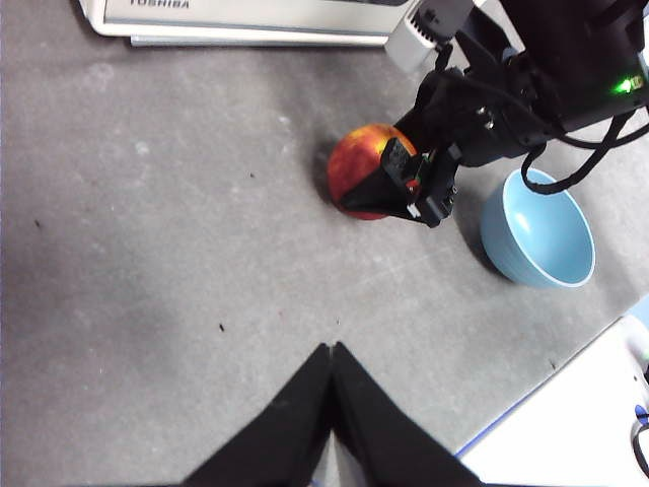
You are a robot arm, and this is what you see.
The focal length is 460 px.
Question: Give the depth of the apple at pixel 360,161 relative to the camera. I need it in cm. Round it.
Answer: About 35 cm

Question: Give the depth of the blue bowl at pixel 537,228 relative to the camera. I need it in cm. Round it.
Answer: About 49 cm

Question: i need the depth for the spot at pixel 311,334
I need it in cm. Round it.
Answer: About 34 cm

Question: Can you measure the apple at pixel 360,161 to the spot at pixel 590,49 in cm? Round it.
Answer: About 16 cm

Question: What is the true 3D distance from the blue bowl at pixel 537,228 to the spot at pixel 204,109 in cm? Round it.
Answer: About 36 cm

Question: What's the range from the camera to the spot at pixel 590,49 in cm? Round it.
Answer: About 25 cm

